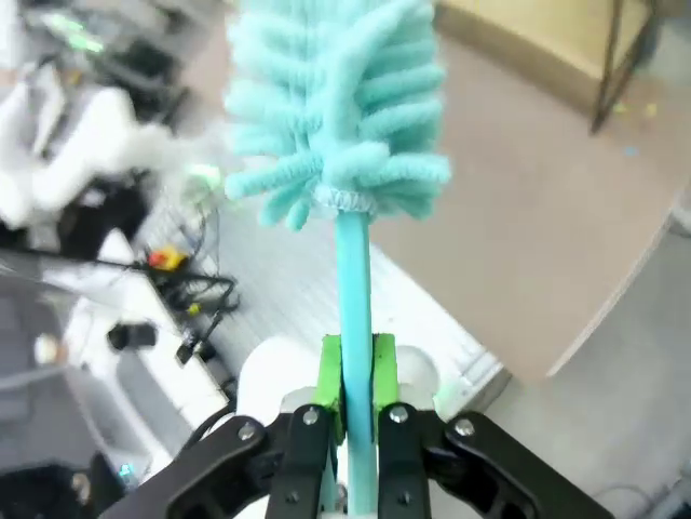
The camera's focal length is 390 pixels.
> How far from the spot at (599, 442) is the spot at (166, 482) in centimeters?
I'd say 158.6 centimetres.
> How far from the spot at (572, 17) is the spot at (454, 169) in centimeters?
I'd say 33.2 centimetres.
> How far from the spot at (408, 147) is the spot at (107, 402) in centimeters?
I'd say 119.3 centimetres.
